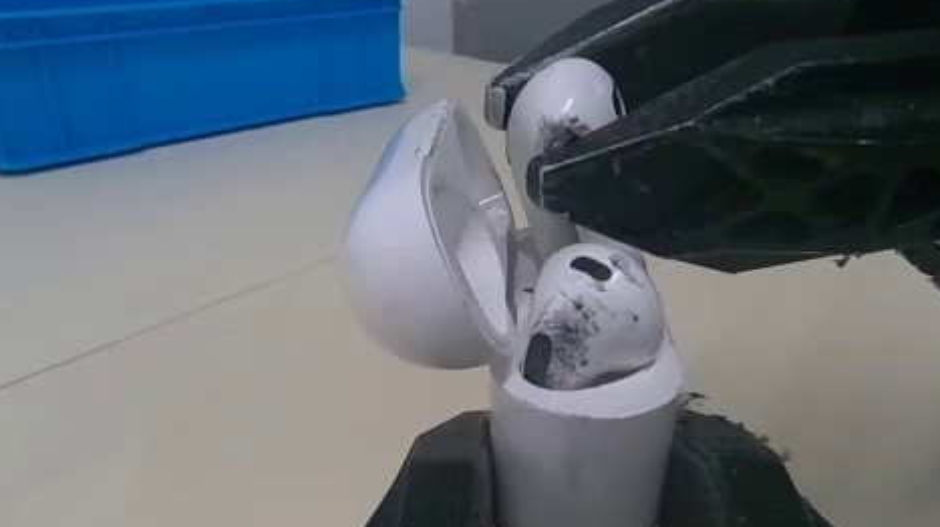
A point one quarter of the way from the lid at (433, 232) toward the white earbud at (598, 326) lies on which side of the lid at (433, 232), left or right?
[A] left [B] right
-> B
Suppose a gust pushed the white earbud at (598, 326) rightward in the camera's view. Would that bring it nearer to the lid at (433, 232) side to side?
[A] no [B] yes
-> A
